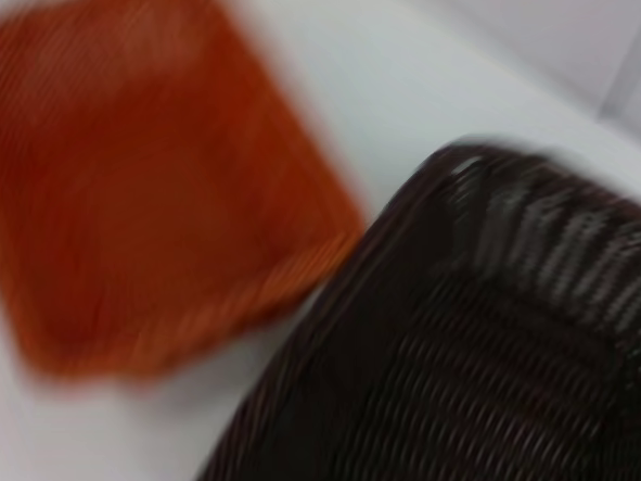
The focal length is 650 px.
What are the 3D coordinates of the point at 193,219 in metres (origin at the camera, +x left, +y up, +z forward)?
(0.092, 0.015, 0.476)

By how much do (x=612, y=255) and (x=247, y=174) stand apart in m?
0.246

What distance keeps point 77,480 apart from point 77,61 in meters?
0.300

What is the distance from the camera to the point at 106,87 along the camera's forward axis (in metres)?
0.521

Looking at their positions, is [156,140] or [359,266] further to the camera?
[156,140]

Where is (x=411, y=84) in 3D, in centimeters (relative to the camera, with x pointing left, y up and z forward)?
(-7.7, 13.3, 56.0)

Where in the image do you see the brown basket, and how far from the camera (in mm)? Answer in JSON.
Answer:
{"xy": [476, 353], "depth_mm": 408}

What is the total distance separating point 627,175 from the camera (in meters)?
0.500

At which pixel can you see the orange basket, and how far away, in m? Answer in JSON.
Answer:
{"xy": [150, 180], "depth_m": 0.497}

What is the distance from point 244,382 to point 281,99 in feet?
0.594

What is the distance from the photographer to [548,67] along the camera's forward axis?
1.782ft

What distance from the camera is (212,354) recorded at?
423mm

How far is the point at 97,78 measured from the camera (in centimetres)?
51.4

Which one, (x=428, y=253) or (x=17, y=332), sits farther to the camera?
(x=428, y=253)

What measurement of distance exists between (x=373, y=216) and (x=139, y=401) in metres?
0.206

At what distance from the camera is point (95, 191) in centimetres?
49.1

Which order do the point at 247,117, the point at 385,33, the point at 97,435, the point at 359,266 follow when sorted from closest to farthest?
the point at 359,266 < the point at 97,435 < the point at 247,117 < the point at 385,33

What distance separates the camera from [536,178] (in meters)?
0.372

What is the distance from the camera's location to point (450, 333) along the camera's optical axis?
0.416m
